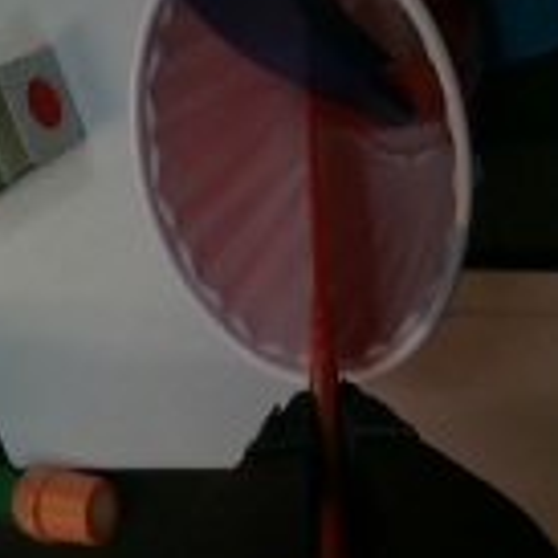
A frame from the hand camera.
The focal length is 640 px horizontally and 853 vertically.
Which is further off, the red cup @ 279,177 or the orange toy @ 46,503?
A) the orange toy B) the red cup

A)

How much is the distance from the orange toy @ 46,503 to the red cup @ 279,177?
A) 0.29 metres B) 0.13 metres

A)

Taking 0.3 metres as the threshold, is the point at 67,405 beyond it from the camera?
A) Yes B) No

A)

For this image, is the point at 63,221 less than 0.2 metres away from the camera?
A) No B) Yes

A)

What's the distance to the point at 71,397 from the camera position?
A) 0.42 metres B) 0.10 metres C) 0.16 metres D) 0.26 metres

A)

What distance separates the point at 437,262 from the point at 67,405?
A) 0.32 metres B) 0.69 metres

A)

